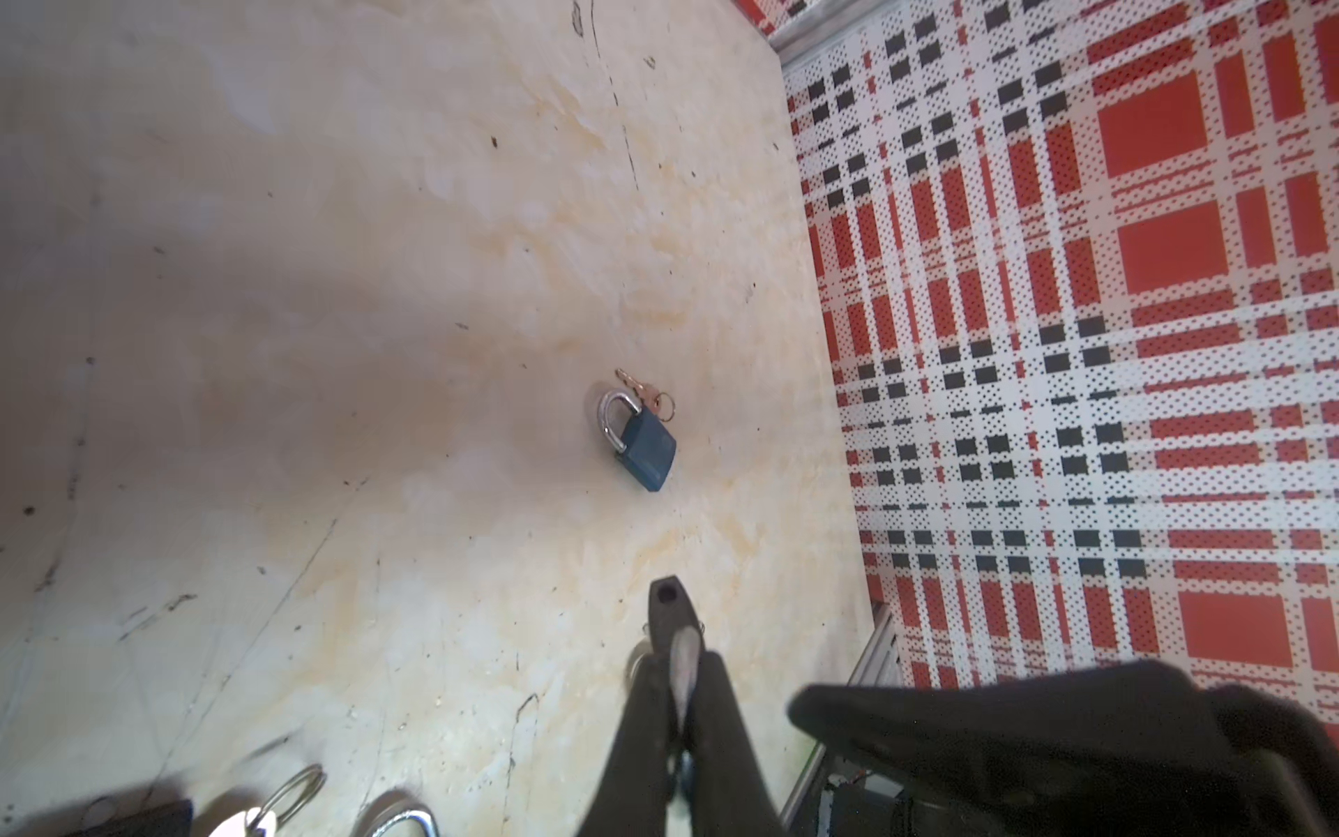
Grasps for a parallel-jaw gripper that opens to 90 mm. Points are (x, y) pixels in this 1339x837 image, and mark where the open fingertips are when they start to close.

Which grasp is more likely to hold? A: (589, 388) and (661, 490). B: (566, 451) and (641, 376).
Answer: A

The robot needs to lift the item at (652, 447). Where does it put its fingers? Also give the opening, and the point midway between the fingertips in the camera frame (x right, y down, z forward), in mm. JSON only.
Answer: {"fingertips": [[607, 473], [653, 404]], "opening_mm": 60, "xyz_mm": [-29, 13, 288]}

